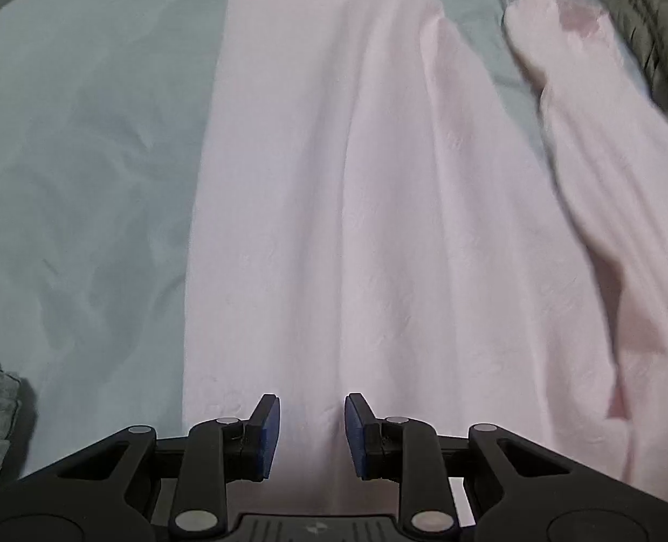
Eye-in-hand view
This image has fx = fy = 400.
Query: Estimate depth: point [95, 285].
Result: The range from the camera to point [95, 285] is 7.3 inches.
Query: Range to point [147, 213]?
Result: Point [147, 213] appears at a camera distance of 8.2 inches.
Query: Find the depth of point [254, 292].
Result: The depth at point [254, 292] is 7.1 inches.
Query: farther from camera: point [323, 493] or point [299, 344]?
Result: Between point [323, 493] and point [299, 344], the more distant from the lens is point [299, 344].
Query: Which of the two, point [346, 31] or point [250, 452], is further from the camera?
Result: Seen from the camera, of point [346, 31] and point [250, 452] the further one is point [346, 31].
